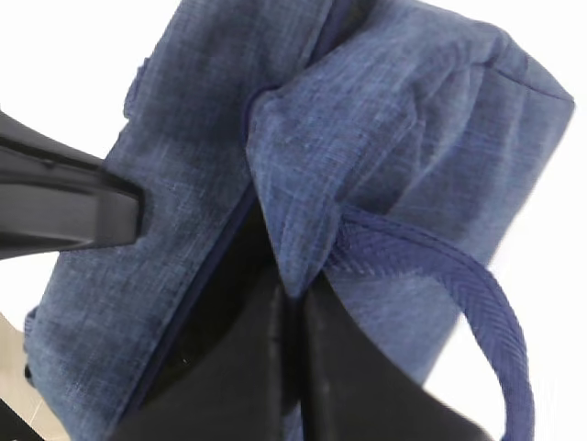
Input: which is nearer, the spot at 543,177 or the spot at 141,237
Output: Closer: the spot at 141,237
Input: distance camera the spot at 392,379
Output: The camera is 2.8 inches from the spot at 392,379.
Input: Checking: how far is the spot at 570,218 from my camera right now?
Output: Close to 11.2 inches.
Input: What's the distance to the spot at 533,365 from the camera position?
Output: I'd estimate 11.2 inches.
Input: At what distance from the camera does the spot at 315,262 appear?
Output: Around 4.1 inches.
Input: What's the range from the camera to the spot at 485,381?
Output: It's about 11.7 inches away.
Input: How far do you reckon the spot at 543,177 is from the spot at 141,237?
Output: About 10.6 inches, straight-line.
